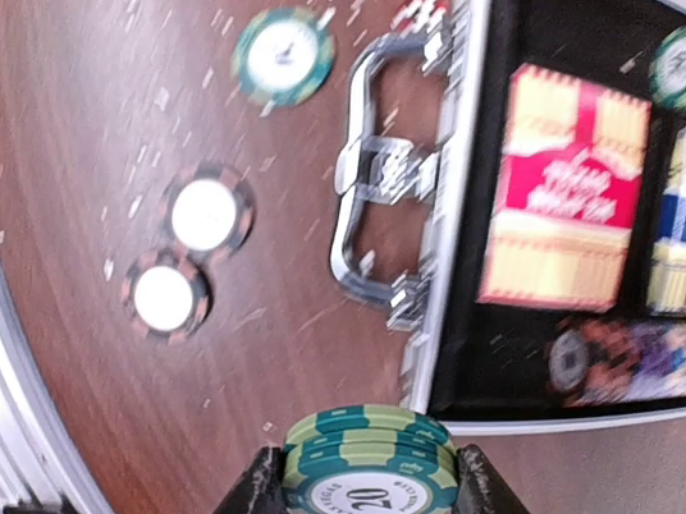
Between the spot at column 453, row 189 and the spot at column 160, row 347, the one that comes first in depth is the spot at column 453, row 189.
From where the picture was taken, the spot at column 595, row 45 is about 0.16m away.
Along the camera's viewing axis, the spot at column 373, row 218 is 0.18m out.
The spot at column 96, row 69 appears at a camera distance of 0.16m.
